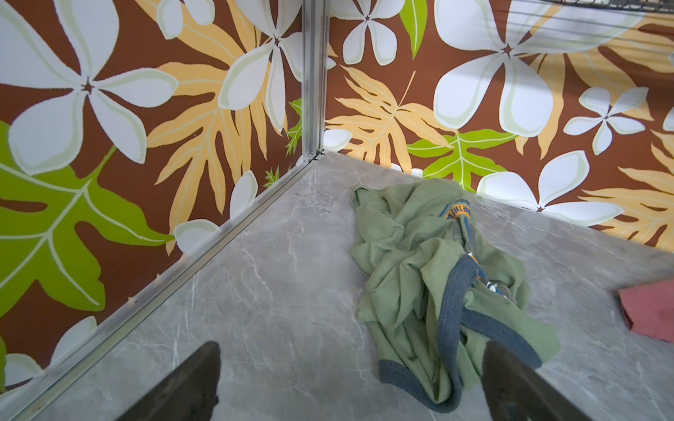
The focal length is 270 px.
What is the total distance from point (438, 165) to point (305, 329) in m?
0.41

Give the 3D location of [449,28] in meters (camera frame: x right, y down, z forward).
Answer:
(0.180, -0.273, 0.412)

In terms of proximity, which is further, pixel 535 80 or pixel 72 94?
pixel 535 80

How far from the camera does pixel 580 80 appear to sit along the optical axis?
373 mm

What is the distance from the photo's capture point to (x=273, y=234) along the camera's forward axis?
37.1cm

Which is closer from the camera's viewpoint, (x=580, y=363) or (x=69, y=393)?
(x=69, y=393)

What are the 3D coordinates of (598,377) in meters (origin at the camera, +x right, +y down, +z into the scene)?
(0.258, 0.154, 0.247)

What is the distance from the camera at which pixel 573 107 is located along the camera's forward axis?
15.42 inches

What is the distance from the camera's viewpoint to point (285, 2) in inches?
16.37

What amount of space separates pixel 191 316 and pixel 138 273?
0.357 ft

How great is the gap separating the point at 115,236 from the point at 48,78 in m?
0.14

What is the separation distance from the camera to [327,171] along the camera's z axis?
0.51 meters

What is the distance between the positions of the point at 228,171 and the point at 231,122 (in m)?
0.07

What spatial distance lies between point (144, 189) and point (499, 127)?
53.0cm

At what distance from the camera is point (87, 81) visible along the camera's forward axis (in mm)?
228

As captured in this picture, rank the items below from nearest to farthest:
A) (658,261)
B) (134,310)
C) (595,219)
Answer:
(134,310) < (658,261) < (595,219)

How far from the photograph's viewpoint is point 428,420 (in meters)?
0.22

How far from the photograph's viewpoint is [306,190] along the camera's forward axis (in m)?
0.46

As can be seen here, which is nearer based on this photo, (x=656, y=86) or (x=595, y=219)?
(x=656, y=86)

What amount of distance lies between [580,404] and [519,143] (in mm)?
365

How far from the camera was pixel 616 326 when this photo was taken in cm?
29.0

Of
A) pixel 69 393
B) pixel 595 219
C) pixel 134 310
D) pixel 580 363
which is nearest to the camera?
pixel 69 393

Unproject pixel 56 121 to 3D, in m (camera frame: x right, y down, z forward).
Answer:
(-0.219, -0.065, 0.219)
